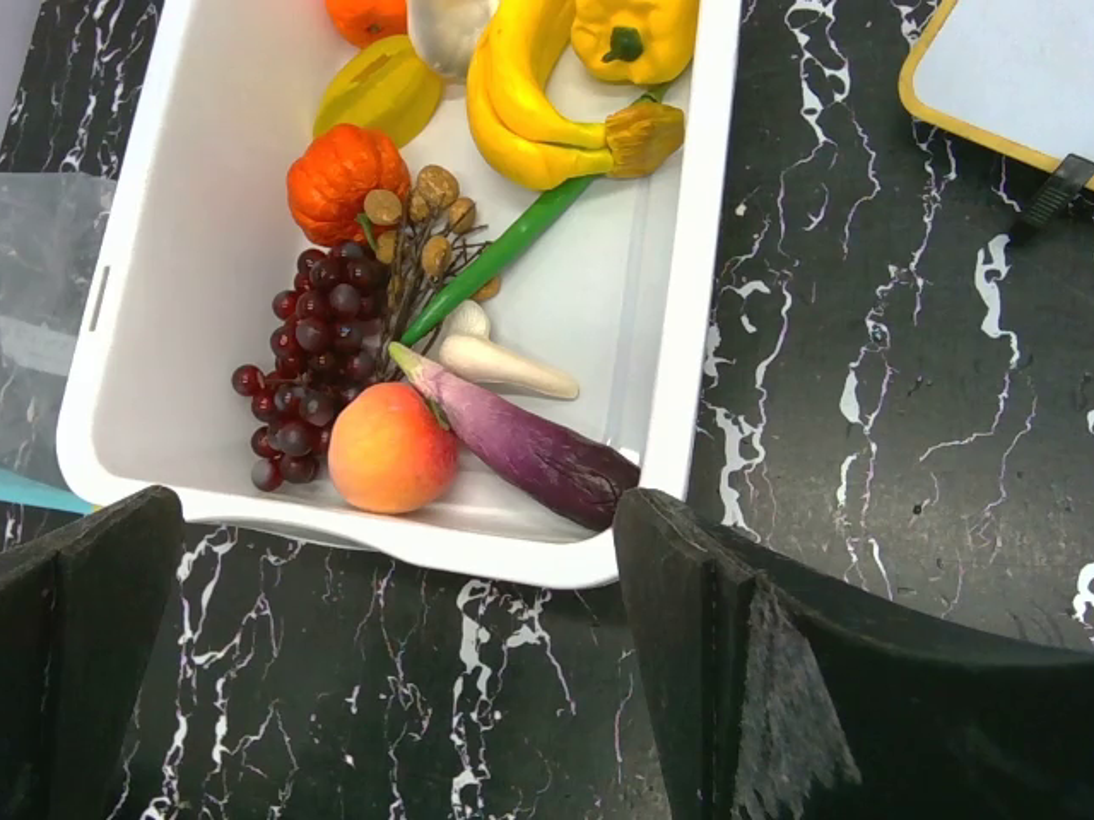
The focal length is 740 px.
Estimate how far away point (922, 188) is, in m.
0.376
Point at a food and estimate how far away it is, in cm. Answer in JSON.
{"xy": [392, 448], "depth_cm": 38.7}
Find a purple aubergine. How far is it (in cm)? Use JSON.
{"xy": [573, 474], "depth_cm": 37.4}
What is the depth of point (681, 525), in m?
0.117
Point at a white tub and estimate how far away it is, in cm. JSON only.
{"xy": [599, 306], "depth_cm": 43.1}
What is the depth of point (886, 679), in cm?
6.4
